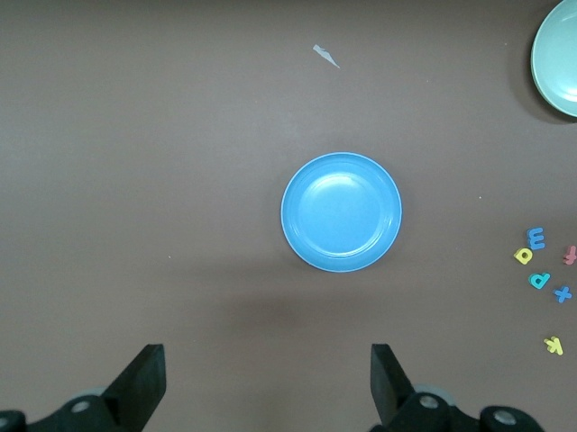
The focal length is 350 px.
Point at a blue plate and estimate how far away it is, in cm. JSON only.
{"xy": [341, 211], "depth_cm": 58.6}
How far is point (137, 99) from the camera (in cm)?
57.6
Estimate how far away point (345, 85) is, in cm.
57.3
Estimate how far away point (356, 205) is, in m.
0.585
